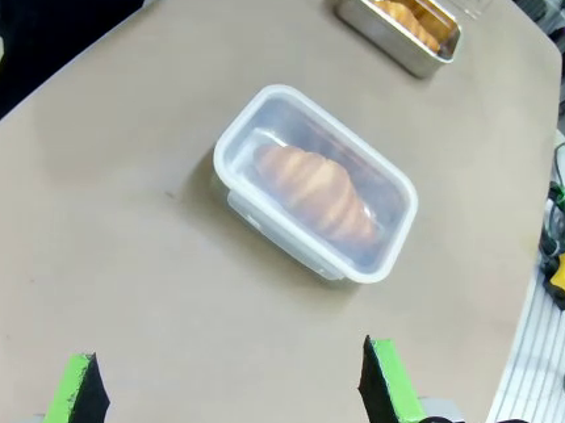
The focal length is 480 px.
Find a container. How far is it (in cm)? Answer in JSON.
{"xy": [340, 217], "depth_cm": 44.2}
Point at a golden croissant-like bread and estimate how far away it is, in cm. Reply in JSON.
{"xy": [310, 184], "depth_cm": 43.8}
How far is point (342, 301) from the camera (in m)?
0.45
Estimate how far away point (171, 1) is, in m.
0.53
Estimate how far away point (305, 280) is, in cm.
44.6
